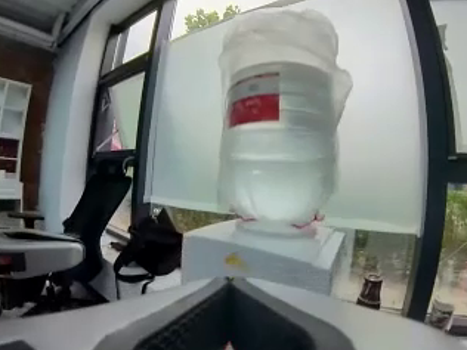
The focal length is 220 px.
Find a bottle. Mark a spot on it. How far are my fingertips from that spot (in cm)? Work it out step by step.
Where the fingertips would meet: at (221, 268), depth ≈ 10.7 cm
Bottle: at (275, 126), depth ≈ 38.9 cm
Ahead = object depth − fingertip depth = 38.9 − 10.7 = 28.2 cm
Right of the fingertips ≈ 7.9 cm
Down from the fingertips ≈ -11.9 cm
Total distance = √(ahead² + right² + down²) = √(28.2² + 7.9² + (-11.9)²) = 31.6 cm
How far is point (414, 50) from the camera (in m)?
0.713
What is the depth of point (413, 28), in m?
0.687
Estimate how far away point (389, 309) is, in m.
0.704
